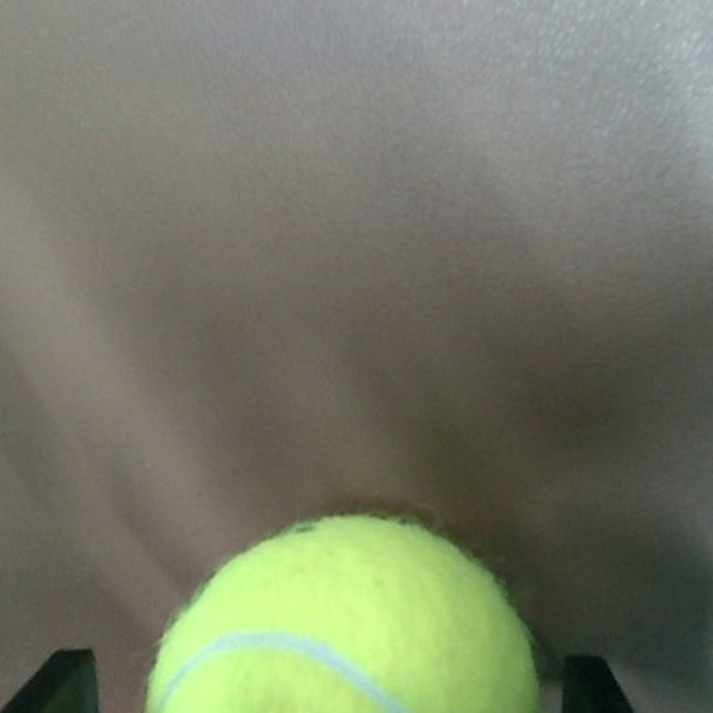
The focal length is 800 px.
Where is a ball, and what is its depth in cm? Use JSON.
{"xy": [341, 709], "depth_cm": 11.5}
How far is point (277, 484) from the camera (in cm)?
16.3
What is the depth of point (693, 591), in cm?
15.2
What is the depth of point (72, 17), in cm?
14.4
